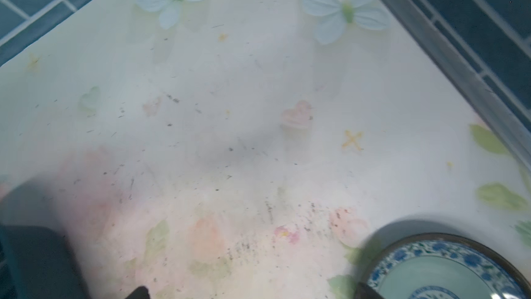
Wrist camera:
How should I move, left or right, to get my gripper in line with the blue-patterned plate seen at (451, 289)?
right

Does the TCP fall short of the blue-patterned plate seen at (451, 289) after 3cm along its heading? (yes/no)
Yes.

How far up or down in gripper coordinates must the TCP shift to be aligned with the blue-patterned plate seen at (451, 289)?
Down by 8.9cm.

